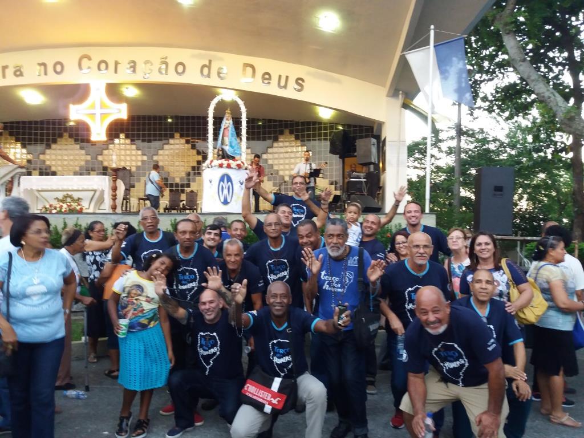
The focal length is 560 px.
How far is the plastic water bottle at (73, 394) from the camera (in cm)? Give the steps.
Opposite edges: (63, 393), (87, 395)
Physical size ≈ 22.8 cm
Size in pixels = √((87 − 63)² + (395 − 393)²) = 24 px
Depth = focal length × physical size / size in pixels = 560 × 22.8 / 24 = 532.0 cm
